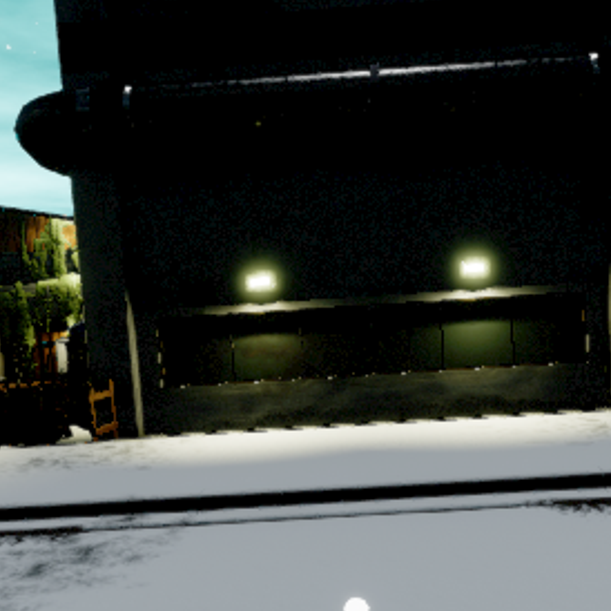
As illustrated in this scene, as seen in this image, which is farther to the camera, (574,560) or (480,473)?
(480,473)

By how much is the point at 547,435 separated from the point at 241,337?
23.0 ft

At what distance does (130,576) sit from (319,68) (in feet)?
37.6

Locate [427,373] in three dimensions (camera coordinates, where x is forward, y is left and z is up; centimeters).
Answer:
(1484, -262, -151)

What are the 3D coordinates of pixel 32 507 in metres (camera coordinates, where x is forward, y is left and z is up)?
(9.13, 3.36, -2.58)

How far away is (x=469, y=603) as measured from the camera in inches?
208

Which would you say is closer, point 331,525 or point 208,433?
point 331,525

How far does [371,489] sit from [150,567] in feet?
9.26

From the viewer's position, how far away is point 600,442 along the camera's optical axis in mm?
10135

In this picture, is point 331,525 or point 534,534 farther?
point 331,525

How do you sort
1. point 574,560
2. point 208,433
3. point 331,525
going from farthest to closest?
point 208,433 → point 331,525 → point 574,560

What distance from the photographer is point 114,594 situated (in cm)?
633

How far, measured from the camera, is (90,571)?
7059 millimetres

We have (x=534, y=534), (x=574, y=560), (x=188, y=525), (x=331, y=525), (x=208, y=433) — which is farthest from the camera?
(x=208, y=433)

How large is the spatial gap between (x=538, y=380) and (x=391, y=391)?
10.2 feet

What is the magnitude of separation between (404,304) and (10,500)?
852 cm

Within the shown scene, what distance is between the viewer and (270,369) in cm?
1541

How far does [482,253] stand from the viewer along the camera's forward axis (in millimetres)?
14759

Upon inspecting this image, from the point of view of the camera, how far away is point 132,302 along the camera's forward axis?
51.6 ft

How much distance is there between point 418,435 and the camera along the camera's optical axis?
12124mm

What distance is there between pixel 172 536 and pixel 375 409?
7.54 metres

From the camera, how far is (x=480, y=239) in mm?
14772

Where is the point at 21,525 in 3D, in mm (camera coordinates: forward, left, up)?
(8925, 3422, -2740)
